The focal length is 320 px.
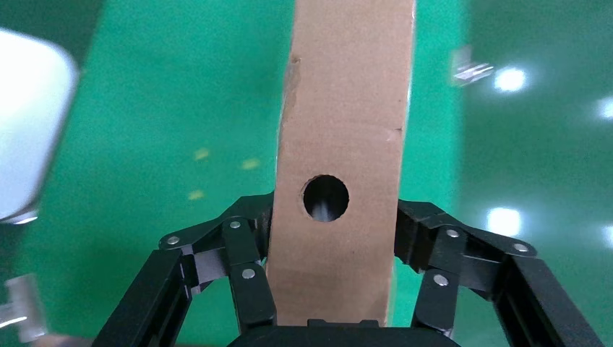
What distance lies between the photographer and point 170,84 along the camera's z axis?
1.489 feet

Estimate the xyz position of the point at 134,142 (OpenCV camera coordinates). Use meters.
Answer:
(-0.240, -0.047, 0.434)

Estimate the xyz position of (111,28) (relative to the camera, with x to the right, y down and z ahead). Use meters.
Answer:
(-0.284, -0.214, 0.450)

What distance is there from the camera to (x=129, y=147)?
1.416 feet

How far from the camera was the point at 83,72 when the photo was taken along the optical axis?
435 millimetres

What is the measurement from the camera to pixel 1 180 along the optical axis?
1.300 ft

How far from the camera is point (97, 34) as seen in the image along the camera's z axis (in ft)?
1.463

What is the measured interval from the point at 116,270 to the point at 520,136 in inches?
27.05

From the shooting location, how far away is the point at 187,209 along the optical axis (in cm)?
43.3

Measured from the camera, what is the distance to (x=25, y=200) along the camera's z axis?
398mm

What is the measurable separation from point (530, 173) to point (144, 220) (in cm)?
63.8

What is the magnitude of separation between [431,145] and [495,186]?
5.42 inches

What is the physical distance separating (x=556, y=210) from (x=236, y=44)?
618 mm

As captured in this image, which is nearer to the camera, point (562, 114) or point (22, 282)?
point (22, 282)

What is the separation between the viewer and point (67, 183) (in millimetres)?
410

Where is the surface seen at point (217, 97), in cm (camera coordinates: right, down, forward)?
(-13.5, -11.8, 46.4)

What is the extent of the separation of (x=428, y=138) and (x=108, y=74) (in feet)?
1.637

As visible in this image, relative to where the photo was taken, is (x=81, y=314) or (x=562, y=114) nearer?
(x=81, y=314)

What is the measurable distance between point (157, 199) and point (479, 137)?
532 mm

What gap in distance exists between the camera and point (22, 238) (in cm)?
39.1
